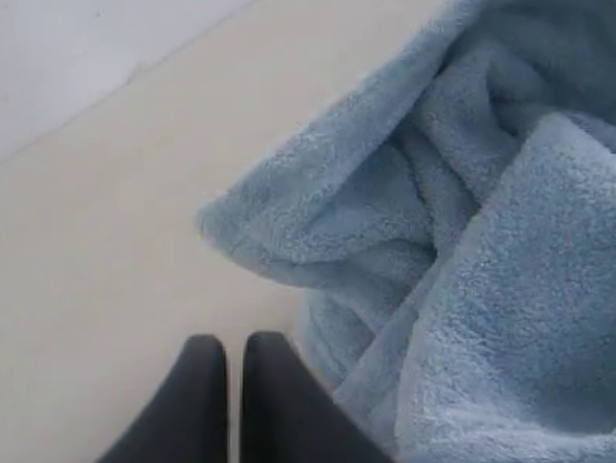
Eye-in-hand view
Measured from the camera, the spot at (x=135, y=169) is 53.4 centimetres away.
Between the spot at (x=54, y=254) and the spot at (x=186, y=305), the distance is 11.7 centimetres.
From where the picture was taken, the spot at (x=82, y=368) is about 41.4 centimetres away.
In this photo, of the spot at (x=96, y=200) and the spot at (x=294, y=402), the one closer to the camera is the spot at (x=294, y=402).
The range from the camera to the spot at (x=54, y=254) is 48.8 centimetres.
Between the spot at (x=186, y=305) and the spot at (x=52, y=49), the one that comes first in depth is the spot at (x=186, y=305).
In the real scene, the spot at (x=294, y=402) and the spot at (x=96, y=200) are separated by 45.4 centimetres, point to point.
